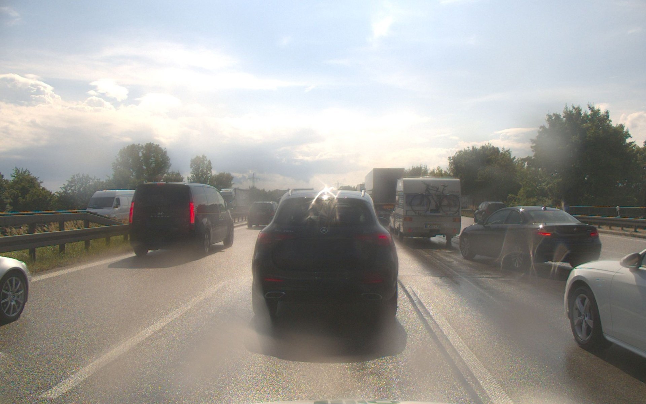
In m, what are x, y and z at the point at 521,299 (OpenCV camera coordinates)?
(3.10, 1.54, 8.71)

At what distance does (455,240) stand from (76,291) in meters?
13.8

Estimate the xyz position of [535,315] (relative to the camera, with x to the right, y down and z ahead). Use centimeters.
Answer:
(285, 154, 749)

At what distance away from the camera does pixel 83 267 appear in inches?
493

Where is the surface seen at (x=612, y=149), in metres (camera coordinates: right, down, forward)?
(21.91, -3.59, 41.93)

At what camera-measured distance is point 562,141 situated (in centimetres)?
4307

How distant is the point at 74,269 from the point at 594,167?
40.0m

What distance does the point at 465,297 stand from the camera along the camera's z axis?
29.0 ft

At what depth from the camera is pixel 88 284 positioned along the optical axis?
9901mm

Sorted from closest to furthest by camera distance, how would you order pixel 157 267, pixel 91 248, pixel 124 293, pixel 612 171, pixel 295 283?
pixel 295 283 < pixel 124 293 < pixel 157 267 < pixel 91 248 < pixel 612 171

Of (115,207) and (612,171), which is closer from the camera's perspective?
(115,207)

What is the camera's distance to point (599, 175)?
41.5 metres

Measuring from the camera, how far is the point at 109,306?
775 cm

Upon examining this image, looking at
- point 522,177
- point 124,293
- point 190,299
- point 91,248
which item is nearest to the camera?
point 190,299

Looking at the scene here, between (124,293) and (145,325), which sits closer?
(145,325)

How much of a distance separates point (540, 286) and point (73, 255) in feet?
35.3

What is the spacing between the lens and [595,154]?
1639 inches

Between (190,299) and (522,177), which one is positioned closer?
(190,299)

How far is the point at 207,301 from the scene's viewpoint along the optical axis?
8.32 metres

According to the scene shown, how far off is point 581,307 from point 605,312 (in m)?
0.37

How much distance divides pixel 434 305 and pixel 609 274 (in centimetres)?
300

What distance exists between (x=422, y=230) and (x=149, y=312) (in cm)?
1399

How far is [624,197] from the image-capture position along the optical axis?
41.4 metres
